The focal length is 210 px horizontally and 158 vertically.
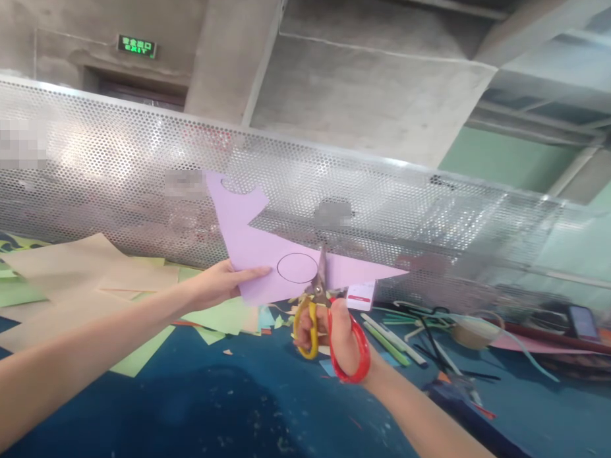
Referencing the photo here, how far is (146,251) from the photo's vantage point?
19.60 inches

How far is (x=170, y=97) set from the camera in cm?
171.0

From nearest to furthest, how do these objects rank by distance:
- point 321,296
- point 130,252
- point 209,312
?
point 321,296
point 209,312
point 130,252

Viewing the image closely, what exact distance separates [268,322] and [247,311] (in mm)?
50

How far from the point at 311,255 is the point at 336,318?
0.110 meters

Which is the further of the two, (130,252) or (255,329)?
(130,252)

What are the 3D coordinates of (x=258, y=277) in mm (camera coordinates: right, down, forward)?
(-62, 86, 271)

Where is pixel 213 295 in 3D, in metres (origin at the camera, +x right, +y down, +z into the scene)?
(-0.112, 0.110, 0.236)

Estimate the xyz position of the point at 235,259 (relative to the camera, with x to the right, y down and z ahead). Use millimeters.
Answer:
(-96, 57, 275)

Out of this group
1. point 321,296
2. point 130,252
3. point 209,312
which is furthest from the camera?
point 130,252

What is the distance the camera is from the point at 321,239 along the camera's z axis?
112.1 cm

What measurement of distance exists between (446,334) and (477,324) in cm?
8.1

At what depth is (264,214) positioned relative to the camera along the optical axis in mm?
970

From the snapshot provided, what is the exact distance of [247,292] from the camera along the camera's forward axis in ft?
0.865

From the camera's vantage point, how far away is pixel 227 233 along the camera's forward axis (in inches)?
11.19

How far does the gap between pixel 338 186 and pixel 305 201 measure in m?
0.173

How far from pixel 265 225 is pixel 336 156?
49.6 centimetres

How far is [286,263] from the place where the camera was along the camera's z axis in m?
0.297

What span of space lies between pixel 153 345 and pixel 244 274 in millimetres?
205

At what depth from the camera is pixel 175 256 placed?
525 millimetres

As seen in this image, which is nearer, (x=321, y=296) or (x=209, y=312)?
(x=321, y=296)

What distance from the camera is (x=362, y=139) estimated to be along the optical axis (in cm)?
218.7
